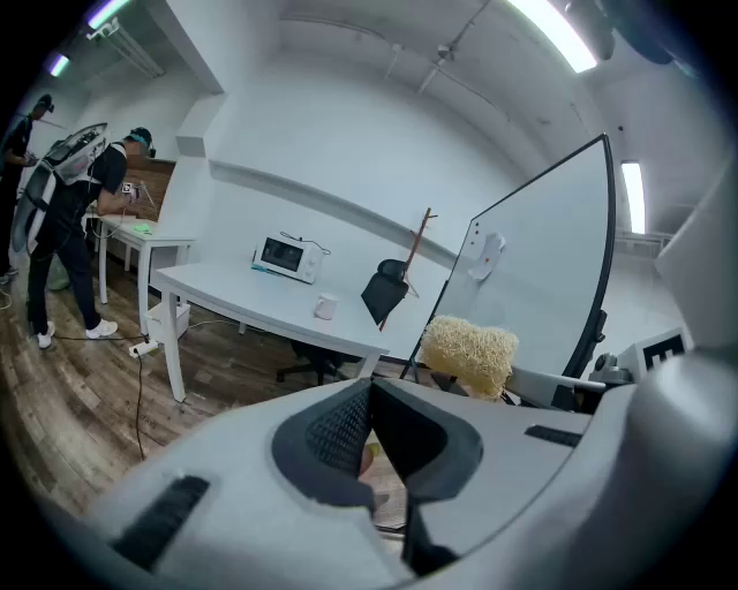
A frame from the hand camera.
Which is further into the scene, pixel 364,176 or pixel 486,232? Pixel 364,176.
Which is further into the scene, the sponge at 466,350 or pixel 376,165? Pixel 376,165.
Which is further into the scene, pixel 489,254 or pixel 452,292? Pixel 452,292.
